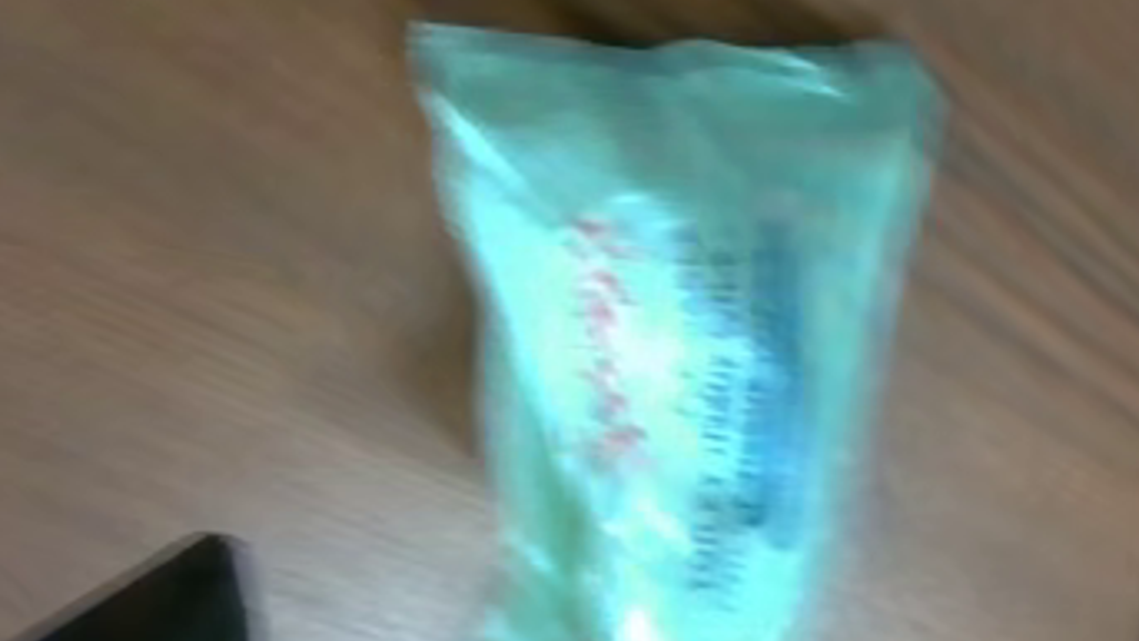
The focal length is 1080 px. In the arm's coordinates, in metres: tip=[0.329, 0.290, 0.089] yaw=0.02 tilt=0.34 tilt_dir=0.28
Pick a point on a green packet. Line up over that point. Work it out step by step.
Green packet: pixel (685, 177)
Spot straight below the gripper: (538, 293)
Error right in the image ≈ 0.022 m
Error up in the image ≈ 0.015 m
Image right, in the arm's axes = (cos(yaw), sin(yaw)) = (cos(0.02), sin(0.02)) = (1.000, 0.020)
Image up, in the arm's axes = (-sin(yaw), cos(yaw)) = (-0.020, 1.000)
Move = error right × image right + error up × image up = 0.022 × (1.000, 0.020) + 0.015 × (-0.020, 1.000) = (0.022, 0.015) m
Goal = tip + move = (0.329, 0.290) + (0.022, 0.015) = (0.351, 0.305) m
Distance to move = √(0.022² + 0.015²) = 0.027 m
Lined up before moving (within 0.02 m)? 0.027 ≥ 0.02, so no
